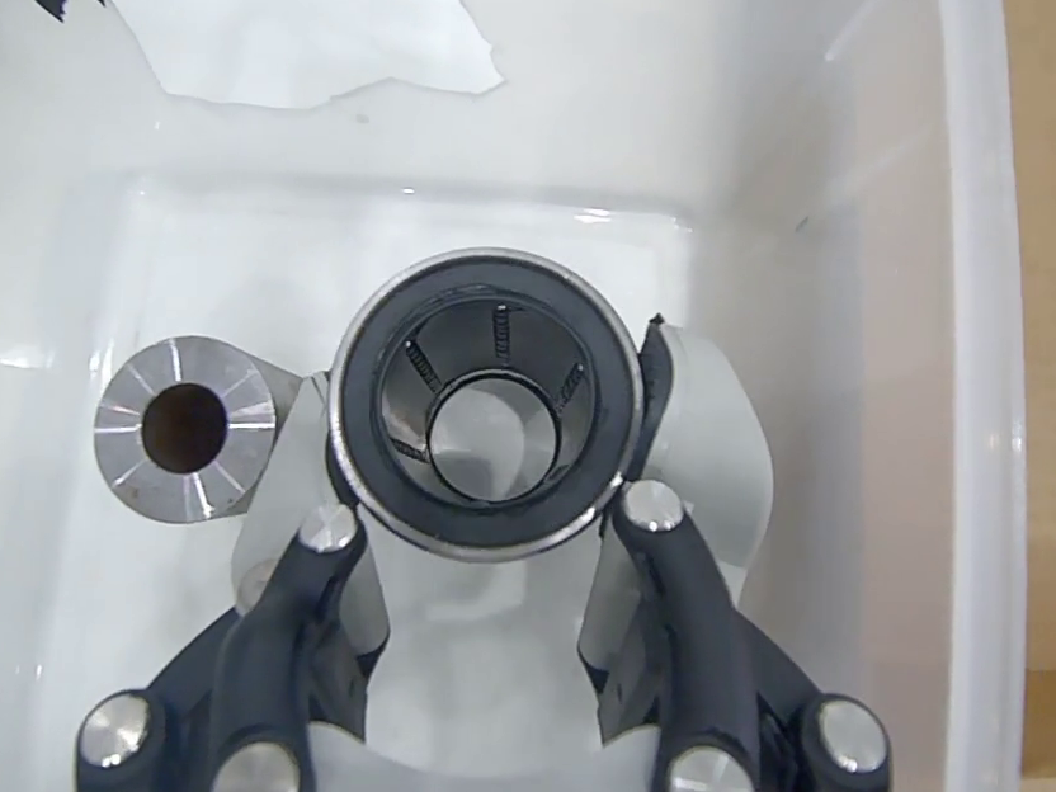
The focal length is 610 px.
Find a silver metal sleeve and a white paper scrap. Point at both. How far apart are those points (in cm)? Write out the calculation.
Silver metal sleeve: at (183, 442), depth ≈ 12.4 cm
White paper scrap: at (291, 15), depth ≈ 11.7 cm
Offset in the image plane ≈ 8.8 cm
Depth offset = 12.4 − 11.7 = 0.7 cm
Straight-line distance = √(offset in the image plane² + depth offset²) = √(8.8² + 0.7²) = 8.8 cm
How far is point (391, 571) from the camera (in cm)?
16.6
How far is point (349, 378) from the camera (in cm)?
10.6
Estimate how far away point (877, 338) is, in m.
0.094
